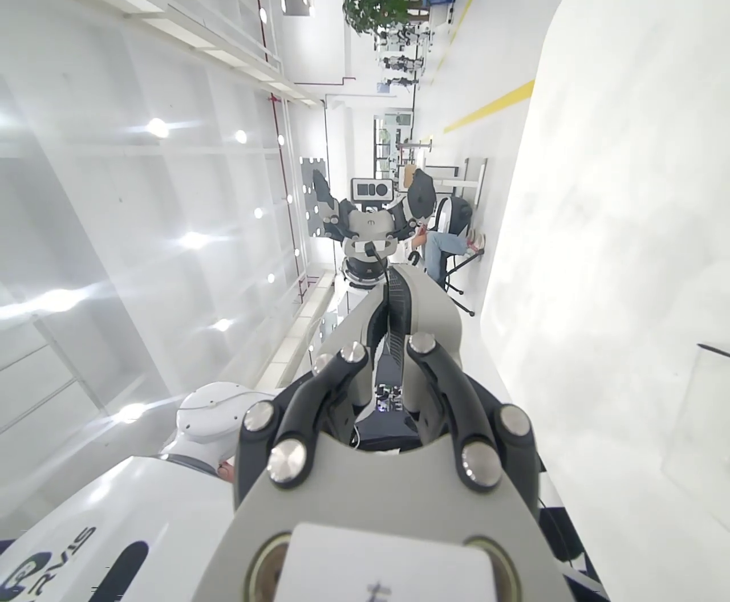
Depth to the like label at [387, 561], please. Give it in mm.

44

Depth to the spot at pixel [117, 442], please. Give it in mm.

3277

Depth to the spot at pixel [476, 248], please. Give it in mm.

2502

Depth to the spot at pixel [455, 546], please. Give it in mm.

46

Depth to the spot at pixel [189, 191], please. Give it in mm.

4063

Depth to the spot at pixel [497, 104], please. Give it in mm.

2225

